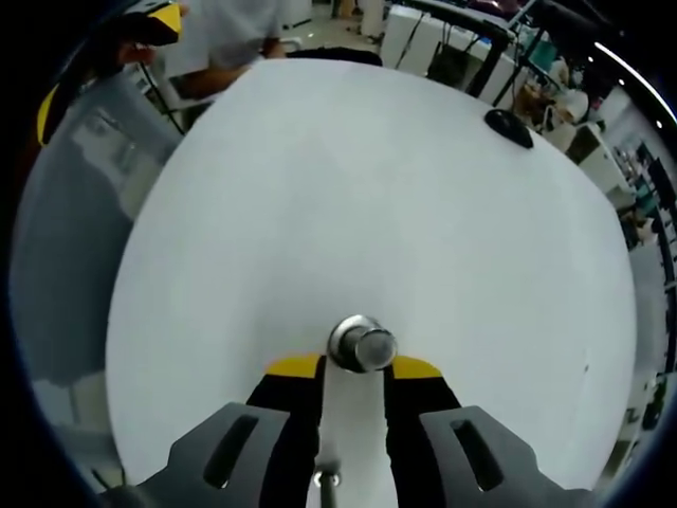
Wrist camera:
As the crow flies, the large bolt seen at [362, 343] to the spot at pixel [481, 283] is fourteen centimetres.
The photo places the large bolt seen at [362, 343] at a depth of eight centimetres.
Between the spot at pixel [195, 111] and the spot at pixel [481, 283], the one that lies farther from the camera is the spot at pixel [195, 111].
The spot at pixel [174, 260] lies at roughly fifteen centimetres from the camera.
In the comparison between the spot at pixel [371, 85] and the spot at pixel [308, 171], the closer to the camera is the spot at pixel [308, 171].
